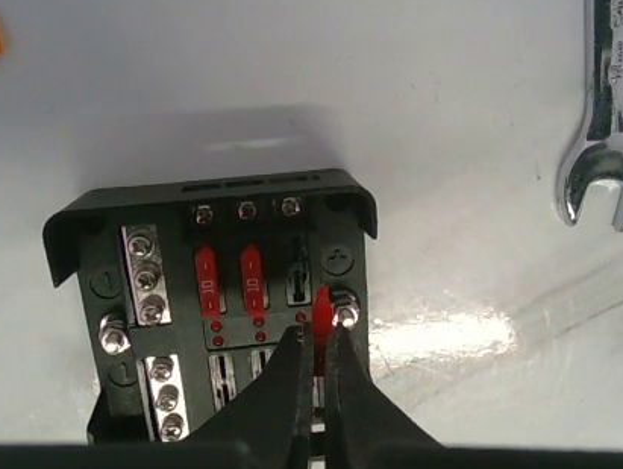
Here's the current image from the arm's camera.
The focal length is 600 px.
What's the depth to point [437, 61]? Answer in mm. A rough figure will do. Format: JSON
Answer: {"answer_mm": 185}
is point [269, 26] closer than 100 mm to the camera
Format: JSON
Answer: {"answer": false}
Tell me the distance from the viewpoint to point [460, 321]. Answer in mm. A rough figure will do. Format: JSON
Answer: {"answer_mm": 210}
I want to know how far point [582, 78] is from the camera. Answer in mm. A rough figure will do. Format: JSON
Answer: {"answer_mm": 191}
How far does the camera sit from point [175, 275]? Answer in mm. A rough figure will do. Format: JSON
Answer: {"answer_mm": 168}
Checking: how far is point [441, 336] from my camera right now? Answer in mm. A rough figure will do. Format: JSON
Answer: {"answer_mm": 211}
i need the depth for point [313, 113]
Answer in mm. A rough figure will do. Format: JSON
Answer: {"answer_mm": 186}
